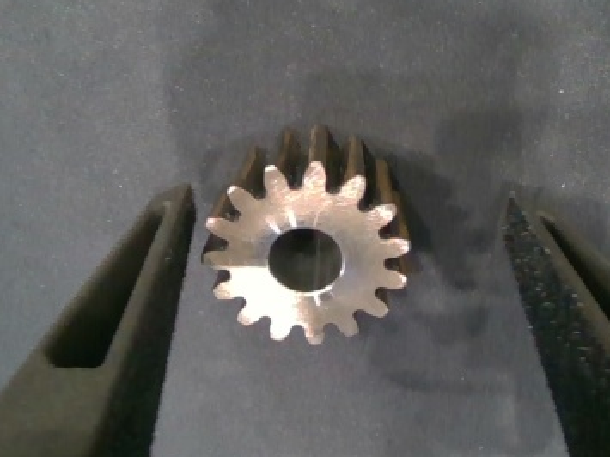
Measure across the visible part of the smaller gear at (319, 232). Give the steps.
Physical size ~ 3.9 cm
Edge pixels: (207, 262), (399, 212)
Size in the image = sqrt((399 - 207)**2 + (262 - 212)**2) = 198 px
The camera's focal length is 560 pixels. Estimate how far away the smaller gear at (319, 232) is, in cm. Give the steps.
Distance from the camera = focal length * physical size / size in the image = 560 * 3.9 / 198 = 11.0 cm
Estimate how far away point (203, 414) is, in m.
0.17
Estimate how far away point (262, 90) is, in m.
0.13
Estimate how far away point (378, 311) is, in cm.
11.8
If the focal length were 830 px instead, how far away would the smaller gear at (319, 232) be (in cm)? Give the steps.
Distance from the camera = focal length * physical size / size in the image = 830 * 3.9 / 198 = 16.3 cm
